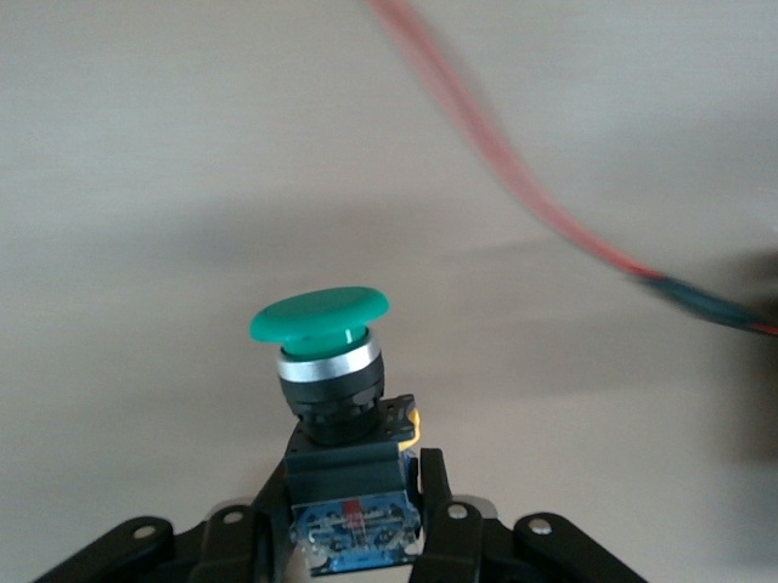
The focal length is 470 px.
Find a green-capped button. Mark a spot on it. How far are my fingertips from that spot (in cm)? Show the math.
Where the fingertips would meet: at (363, 474), depth ≈ 16.4 cm
Green-capped button: at (314, 324), depth ≈ 12.3 cm
Ahead = object depth - fingertip depth = 12.3 - 16.4 = -4.1 cm
Right of the fingertips ≈ -1.0 cm
Down from the fingertips ≈ -5.5 cm
Straight-line distance = √(ahead² + right² + down²) = √((-4.1)² + (-1.0)² + (-5.5)²) = 6.9 cm
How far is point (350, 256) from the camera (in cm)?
22.7
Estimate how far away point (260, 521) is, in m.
0.115
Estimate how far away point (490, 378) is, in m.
0.241
